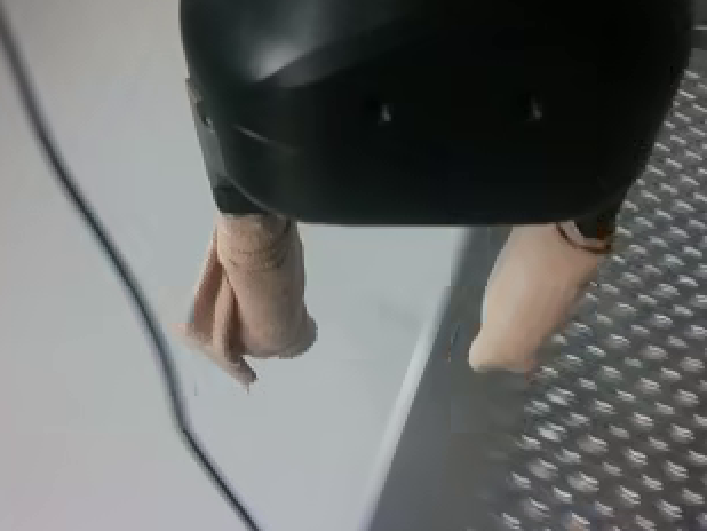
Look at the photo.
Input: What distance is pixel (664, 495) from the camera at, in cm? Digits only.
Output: 33.4
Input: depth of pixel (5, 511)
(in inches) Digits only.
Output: 13.2
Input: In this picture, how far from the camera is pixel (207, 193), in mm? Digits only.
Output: 432
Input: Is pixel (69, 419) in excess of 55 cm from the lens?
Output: Nope.
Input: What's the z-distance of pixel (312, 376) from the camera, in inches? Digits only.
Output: 14.5
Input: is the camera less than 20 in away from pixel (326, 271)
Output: Yep.
